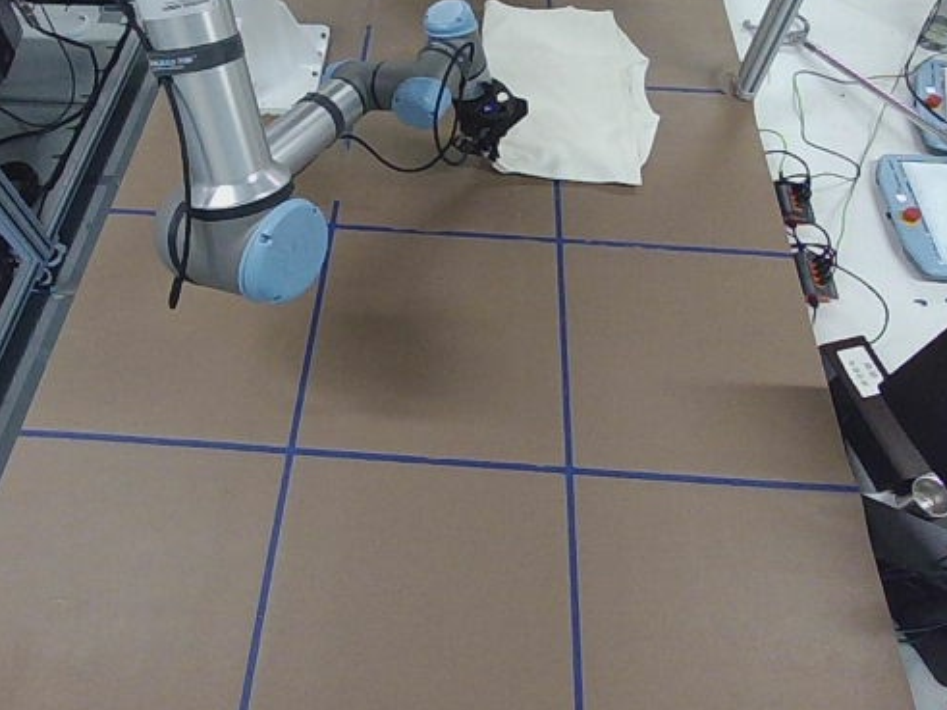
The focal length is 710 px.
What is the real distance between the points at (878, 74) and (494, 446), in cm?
132.6
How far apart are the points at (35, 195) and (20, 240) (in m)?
0.224
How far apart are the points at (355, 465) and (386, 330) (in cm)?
22.1
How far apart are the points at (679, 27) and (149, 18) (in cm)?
126.9
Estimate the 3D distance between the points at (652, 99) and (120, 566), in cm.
123.6
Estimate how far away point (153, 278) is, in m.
1.194
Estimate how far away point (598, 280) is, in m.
1.197
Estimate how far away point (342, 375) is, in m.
1.092
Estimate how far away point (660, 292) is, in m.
1.183
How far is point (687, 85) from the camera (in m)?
1.476
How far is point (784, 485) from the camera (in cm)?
99.7
